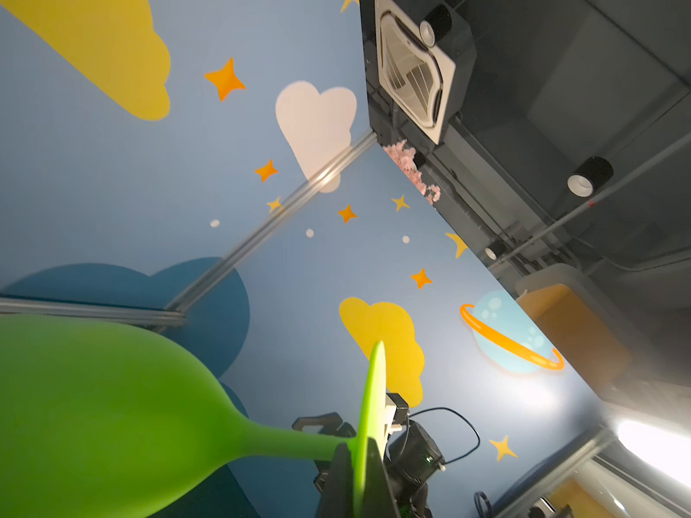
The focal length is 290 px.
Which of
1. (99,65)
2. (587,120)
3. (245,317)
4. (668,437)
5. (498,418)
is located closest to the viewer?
(99,65)

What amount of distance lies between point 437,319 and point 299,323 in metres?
0.42

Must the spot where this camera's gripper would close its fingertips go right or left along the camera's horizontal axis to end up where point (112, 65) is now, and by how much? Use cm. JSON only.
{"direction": "left", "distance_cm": 31.6}

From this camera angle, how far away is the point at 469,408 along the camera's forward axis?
77.7 cm

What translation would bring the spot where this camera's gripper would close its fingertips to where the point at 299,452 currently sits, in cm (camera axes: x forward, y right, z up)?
(1.7, -1.9, -0.9)

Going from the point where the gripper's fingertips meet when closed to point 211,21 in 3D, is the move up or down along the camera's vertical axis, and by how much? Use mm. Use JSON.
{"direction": "up", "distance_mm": 382}

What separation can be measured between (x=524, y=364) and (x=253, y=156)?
0.88 m

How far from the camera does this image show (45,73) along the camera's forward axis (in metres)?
0.39

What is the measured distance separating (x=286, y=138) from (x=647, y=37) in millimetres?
2511

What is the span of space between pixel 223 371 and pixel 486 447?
808 millimetres

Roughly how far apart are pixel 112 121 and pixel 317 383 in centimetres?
72.1

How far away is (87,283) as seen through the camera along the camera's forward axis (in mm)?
667

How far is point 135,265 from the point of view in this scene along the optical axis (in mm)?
727

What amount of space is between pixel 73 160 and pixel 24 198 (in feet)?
0.30

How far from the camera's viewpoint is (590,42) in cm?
214.5

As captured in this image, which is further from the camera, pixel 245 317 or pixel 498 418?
pixel 245 317

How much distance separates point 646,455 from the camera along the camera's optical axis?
55.7cm

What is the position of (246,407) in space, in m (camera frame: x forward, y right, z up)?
(0.875, -0.306, -0.432)

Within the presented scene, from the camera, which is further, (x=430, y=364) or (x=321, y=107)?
(x=430, y=364)

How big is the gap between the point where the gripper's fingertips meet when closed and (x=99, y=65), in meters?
0.55

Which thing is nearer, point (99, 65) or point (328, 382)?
point (99, 65)

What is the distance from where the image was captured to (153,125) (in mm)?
520

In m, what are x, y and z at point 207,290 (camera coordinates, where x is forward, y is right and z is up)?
(0.955, -0.450, -0.101)

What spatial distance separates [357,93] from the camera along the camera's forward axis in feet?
2.60

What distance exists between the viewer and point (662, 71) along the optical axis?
1908 millimetres

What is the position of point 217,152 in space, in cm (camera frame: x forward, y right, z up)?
(64.2, -26.8, 20.4)

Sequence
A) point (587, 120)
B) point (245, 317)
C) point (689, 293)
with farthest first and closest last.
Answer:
1. point (587, 120)
2. point (689, 293)
3. point (245, 317)
